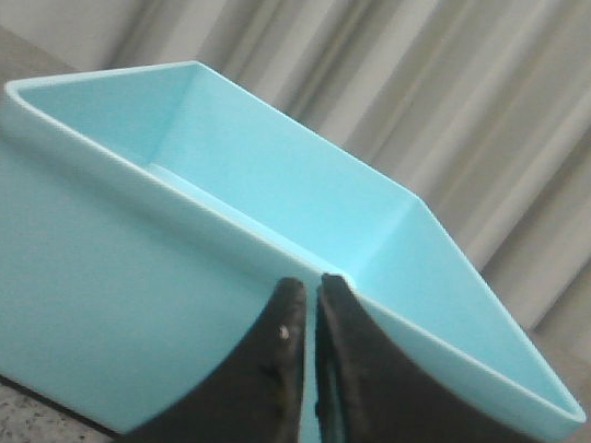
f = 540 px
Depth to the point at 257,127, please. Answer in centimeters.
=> 45.3 cm.
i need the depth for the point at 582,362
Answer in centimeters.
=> 79.5 cm.
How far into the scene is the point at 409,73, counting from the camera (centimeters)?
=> 66.3 cm.
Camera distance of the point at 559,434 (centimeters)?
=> 20.4 cm.
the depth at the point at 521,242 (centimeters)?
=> 74.9 cm.
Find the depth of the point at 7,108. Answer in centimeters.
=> 17.4 cm.
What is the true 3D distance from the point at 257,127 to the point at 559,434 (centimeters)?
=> 32.2 cm.
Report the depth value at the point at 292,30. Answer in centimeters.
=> 62.8 cm.
